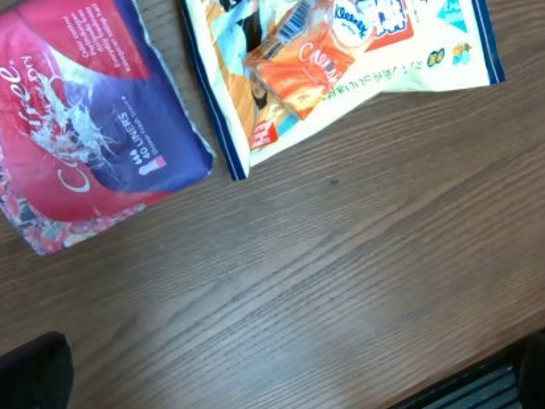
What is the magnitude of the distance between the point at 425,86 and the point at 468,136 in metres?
0.089

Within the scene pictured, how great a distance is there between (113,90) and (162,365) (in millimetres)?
229

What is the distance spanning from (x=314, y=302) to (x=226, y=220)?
4.30 inches

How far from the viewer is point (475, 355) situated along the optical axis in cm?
43.6

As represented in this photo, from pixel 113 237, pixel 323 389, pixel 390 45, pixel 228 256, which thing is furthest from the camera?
pixel 323 389

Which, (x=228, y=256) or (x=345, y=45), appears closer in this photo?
(x=345, y=45)

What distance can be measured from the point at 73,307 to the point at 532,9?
44.4 centimetres

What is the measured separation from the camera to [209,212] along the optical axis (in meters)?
0.336

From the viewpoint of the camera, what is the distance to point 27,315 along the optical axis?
0.325 m

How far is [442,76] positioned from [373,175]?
0.308 ft

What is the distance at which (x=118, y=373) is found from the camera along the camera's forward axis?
35.3 cm

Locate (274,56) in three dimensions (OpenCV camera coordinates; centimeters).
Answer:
(0.2, -9.8, 28.3)

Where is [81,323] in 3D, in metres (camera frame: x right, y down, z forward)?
(-0.147, 0.092, 0.335)

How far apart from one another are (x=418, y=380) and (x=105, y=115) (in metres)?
0.379

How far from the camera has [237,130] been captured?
0.974ft

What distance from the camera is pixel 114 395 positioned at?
1.170 ft

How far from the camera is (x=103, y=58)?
240 millimetres

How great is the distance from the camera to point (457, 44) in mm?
301

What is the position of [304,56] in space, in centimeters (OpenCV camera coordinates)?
(2.2, -9.7, 28.2)

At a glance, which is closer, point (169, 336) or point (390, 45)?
point (390, 45)

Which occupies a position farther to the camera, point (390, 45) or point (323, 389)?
point (323, 389)

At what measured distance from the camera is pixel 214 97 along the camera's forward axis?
0.286 metres

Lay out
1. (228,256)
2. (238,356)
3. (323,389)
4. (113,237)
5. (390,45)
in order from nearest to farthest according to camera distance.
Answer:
(390,45) → (113,237) → (228,256) → (238,356) → (323,389)
